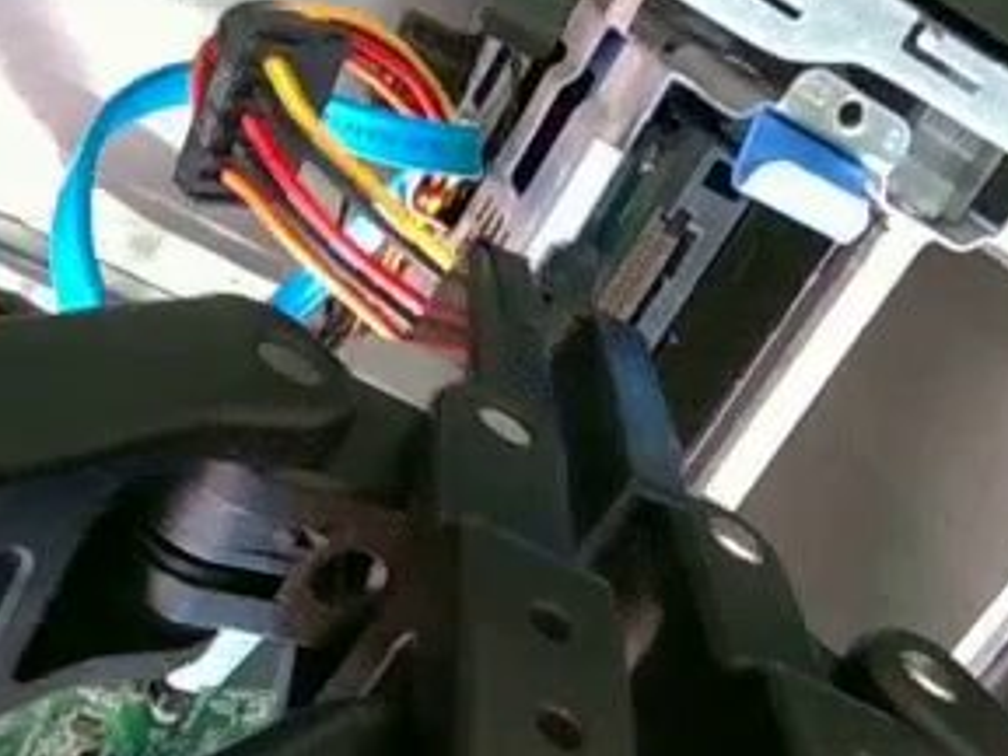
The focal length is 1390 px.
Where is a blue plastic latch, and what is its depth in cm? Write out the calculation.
Position in the image: (785, 173)
Edge pixels: (743, 147), (869, 207)
Apparent span = √((869 - 743)² + (207 - 147)²) = 140 px
Physical span ≈ 1.7 cm
Depth = focal length · physical span / apparent span = 1390 · 1.7 / 140 = 16.9 cm
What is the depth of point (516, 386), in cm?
13.2
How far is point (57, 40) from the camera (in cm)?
30.7
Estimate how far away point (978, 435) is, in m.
0.242
